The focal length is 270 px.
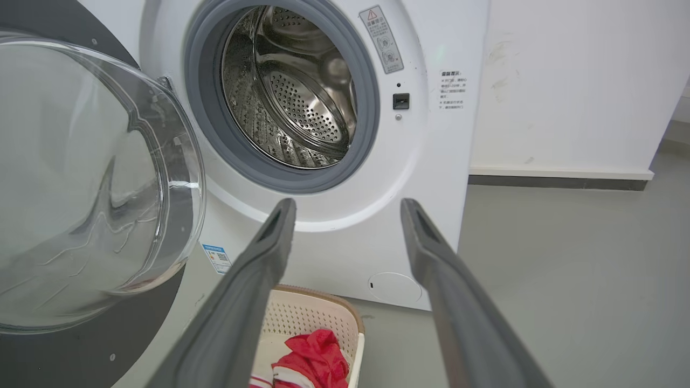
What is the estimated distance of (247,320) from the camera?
67mm

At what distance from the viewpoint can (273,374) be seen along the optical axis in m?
0.47

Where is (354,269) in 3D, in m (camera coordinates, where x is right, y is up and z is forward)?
(0.028, -0.168, 0.576)

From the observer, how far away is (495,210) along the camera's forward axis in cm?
88.9

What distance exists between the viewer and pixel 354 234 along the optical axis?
0.52m

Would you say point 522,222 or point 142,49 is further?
point 522,222

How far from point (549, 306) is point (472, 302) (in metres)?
0.72

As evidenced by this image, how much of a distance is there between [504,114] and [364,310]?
757mm

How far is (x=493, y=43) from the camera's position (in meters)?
0.76

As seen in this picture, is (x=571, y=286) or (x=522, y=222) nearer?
(x=571, y=286)

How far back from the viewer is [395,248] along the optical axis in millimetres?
508

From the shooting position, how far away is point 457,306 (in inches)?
2.69

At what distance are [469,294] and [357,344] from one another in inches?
17.09

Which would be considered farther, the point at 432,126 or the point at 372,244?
the point at 372,244

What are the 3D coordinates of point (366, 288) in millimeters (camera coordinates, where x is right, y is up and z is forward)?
(55, -219, 603)

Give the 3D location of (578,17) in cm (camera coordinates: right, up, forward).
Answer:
(63.9, 47.2, 67.8)

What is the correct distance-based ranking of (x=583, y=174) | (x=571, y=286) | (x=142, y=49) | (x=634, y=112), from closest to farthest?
(x=142, y=49), (x=571, y=286), (x=634, y=112), (x=583, y=174)

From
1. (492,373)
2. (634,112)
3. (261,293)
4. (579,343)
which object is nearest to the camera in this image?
(492,373)

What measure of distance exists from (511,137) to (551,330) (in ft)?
2.00

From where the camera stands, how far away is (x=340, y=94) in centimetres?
77.7

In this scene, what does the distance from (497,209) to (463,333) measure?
967 mm

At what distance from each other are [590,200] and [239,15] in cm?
113.3

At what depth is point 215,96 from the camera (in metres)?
0.51
